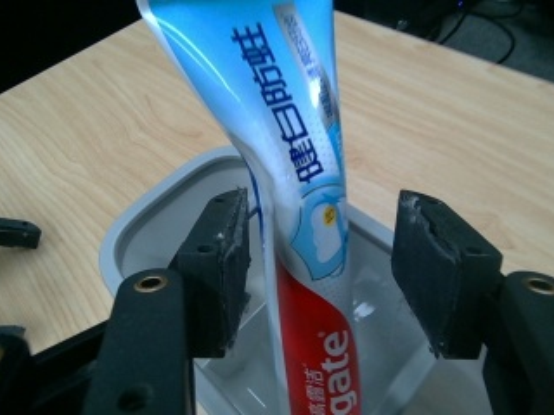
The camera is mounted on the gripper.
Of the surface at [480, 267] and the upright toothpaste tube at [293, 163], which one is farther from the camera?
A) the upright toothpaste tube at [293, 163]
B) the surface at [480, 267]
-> A)
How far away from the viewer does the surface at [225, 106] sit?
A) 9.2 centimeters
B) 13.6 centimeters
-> A)
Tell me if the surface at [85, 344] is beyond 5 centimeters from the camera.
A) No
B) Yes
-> B)
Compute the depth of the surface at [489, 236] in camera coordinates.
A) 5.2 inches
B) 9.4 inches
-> B)
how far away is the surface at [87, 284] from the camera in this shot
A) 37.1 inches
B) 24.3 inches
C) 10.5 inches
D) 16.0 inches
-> C)
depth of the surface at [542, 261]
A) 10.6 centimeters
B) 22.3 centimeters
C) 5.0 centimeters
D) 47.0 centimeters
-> B)
